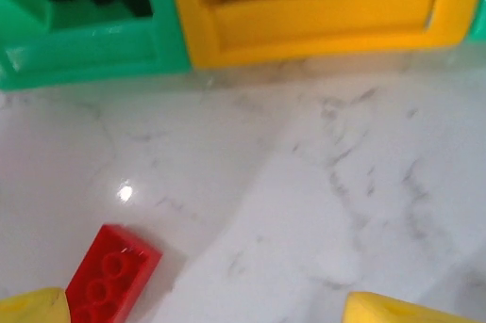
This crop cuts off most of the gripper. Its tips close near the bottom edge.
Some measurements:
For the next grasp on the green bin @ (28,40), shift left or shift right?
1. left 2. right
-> 1
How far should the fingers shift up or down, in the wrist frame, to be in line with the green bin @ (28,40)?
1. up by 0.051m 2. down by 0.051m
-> 1
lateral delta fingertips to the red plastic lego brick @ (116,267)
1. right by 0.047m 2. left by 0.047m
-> 2
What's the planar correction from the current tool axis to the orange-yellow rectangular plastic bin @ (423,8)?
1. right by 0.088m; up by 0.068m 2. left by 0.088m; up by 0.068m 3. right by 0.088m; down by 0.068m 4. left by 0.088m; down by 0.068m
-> 1
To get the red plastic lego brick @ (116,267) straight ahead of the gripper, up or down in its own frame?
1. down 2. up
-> 1
